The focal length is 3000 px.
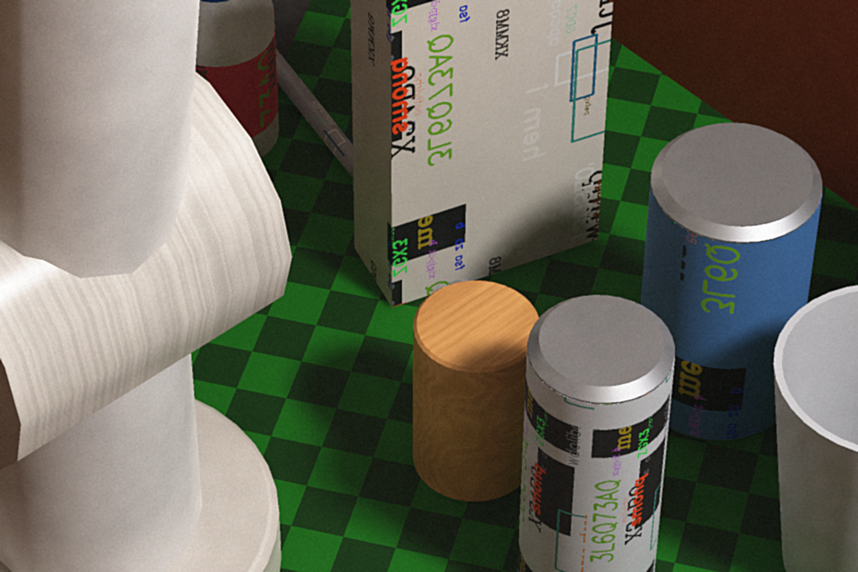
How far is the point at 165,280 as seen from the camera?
3.319ft

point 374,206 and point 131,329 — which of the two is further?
point 374,206

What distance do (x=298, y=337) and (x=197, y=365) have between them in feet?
0.146

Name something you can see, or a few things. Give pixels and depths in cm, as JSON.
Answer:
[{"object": "cylinder", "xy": [470, 389], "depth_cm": 114.9}]

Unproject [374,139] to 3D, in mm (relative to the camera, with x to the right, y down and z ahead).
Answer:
(-22, -60, 1223)

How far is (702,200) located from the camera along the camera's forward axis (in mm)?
1144

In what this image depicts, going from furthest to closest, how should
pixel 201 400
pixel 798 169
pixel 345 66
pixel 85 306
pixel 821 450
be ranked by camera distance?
pixel 345 66 > pixel 201 400 > pixel 798 169 > pixel 821 450 > pixel 85 306

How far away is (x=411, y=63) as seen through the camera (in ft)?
3.865

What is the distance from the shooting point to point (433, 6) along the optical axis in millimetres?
1162

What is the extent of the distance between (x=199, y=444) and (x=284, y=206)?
0.572 ft

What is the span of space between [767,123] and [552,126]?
139 millimetres

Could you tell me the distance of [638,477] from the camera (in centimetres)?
109.6

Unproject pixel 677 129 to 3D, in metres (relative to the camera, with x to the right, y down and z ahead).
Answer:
(0.112, -0.071, 1.351)

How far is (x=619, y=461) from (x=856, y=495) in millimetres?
88

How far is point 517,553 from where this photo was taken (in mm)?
1179

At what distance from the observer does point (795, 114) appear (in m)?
1.316

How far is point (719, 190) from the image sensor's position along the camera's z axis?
1147mm

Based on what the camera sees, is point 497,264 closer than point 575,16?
No
